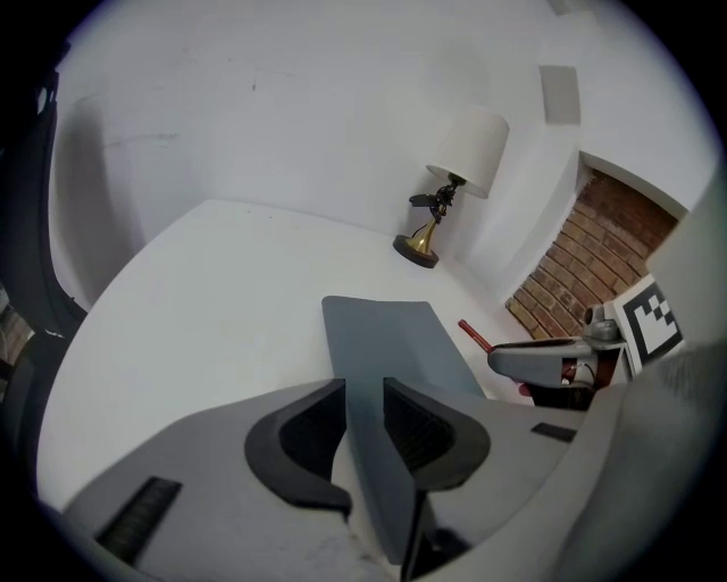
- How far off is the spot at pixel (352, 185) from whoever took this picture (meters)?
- Approx. 0.389 m
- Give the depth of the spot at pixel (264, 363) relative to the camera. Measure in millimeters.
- Approx. 117 mm
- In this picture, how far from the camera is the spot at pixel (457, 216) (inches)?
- Approx. 20.6 in
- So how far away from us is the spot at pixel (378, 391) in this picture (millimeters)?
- Approx. 134 mm
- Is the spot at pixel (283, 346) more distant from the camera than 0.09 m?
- Yep
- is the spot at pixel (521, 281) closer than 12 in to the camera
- Nope
